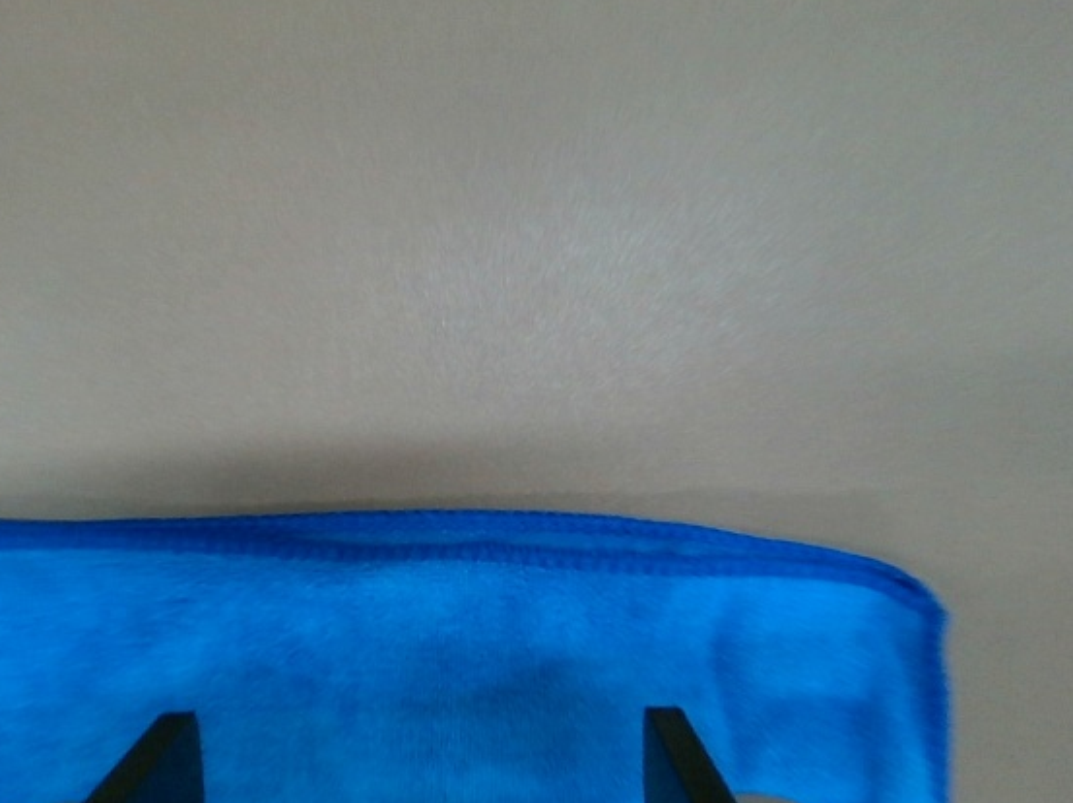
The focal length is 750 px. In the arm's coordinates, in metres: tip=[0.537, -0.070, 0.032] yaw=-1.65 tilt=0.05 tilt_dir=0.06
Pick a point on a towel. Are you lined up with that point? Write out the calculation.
Towel: pixel (418, 689)
Spot straight below the gripper: (431, 668)
Offset right in the picture ≈ -0.004 m
Offset up in the picture ≈ -0.005 m
Picture right, in the arm's axes = (cos(yaw), sin(yaw)) = (cos(-1.65), sin(-1.65)) = (-0.079, -0.997)
Picture up, in the arm's axes = (-sin(yaw), cos(yaw)) = (0.997, -0.079)
Move = offset right × picture right + offset up × picture up = -0.004 × (-0.079, -0.997) + (-0.005) × (0.997, -0.079) = (-0.005, 0.004) m
Goal = tip + move = (0.537, -0.070) + (-0.005, 0.004) = (0.532, -0.066) m
Distance to move = √((-0.005)² + 0.004²) = 0.006 m
Lined up (within 0.02 m)? 0.006 < 0.02, so yes
